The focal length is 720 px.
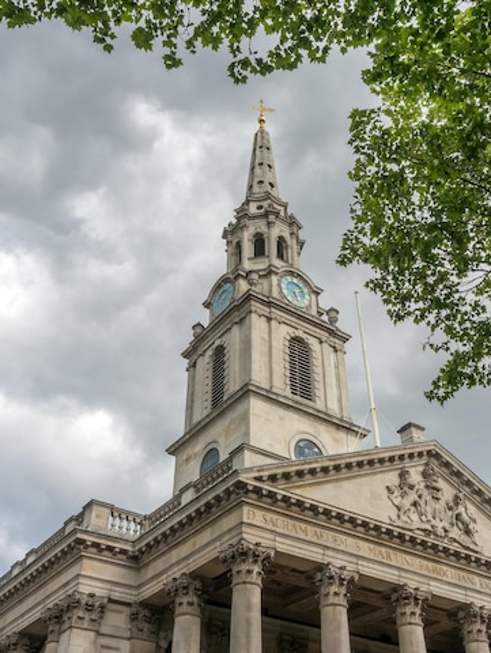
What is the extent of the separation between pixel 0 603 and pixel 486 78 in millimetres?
28231

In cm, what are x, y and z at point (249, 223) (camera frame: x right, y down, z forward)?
(28, -680, 4758)

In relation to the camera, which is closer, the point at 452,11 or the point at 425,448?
the point at 452,11

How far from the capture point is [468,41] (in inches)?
515

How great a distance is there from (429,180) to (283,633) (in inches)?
807

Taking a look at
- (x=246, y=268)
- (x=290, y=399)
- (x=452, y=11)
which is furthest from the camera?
(x=246, y=268)

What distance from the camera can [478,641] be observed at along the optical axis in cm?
2619

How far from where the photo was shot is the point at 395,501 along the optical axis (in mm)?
27676

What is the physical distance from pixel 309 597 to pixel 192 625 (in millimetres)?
5899

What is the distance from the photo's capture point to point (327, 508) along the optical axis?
24729 millimetres

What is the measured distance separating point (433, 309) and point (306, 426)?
21.7 meters

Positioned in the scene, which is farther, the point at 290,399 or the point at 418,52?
the point at 290,399

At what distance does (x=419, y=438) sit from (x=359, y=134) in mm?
19307

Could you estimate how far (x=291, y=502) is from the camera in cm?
2414

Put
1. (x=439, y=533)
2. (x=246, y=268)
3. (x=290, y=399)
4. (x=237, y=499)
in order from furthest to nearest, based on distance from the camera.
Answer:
(x=246, y=268) > (x=290, y=399) > (x=439, y=533) > (x=237, y=499)

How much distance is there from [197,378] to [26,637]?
16.8 m

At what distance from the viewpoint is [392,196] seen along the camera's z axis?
628 inches

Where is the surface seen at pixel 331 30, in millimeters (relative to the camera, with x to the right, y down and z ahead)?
(1547, -5338, 12857)

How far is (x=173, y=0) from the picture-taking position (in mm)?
12447

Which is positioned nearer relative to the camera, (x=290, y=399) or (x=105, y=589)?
(x=105, y=589)

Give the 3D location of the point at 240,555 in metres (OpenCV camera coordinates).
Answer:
(-0.16, 7.06, 22.30)

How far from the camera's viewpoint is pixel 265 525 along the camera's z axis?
77.0ft

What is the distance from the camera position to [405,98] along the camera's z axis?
14.6 meters
